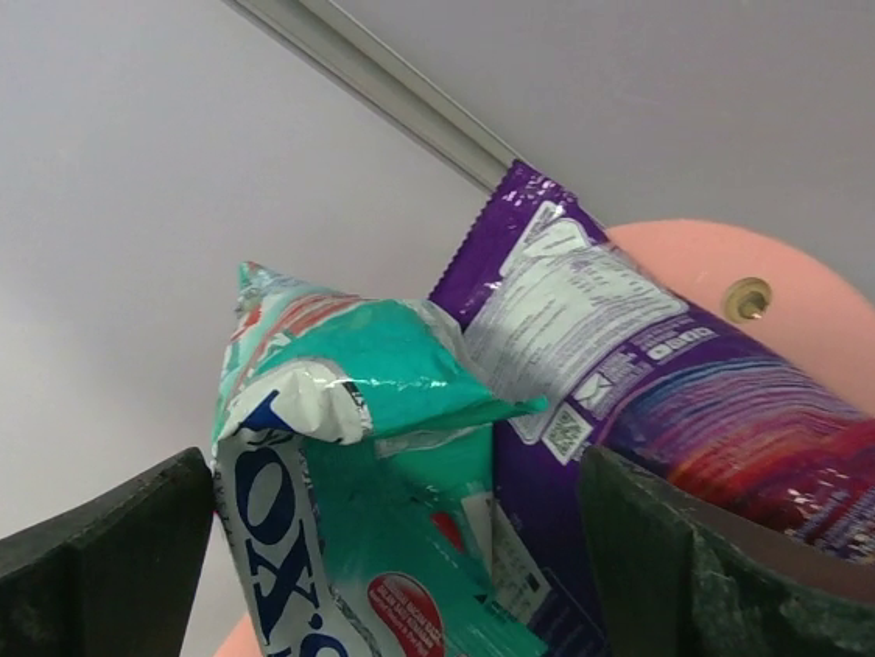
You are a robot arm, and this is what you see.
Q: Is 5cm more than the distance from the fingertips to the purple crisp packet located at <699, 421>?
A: No
